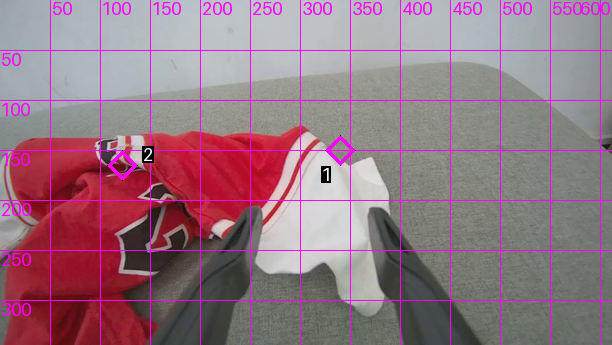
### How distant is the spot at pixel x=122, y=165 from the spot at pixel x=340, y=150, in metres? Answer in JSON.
{"answer_m": 0.176}

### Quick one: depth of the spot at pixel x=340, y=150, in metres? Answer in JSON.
{"answer_m": 0.271}

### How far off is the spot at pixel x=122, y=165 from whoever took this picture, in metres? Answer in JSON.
{"answer_m": 0.191}

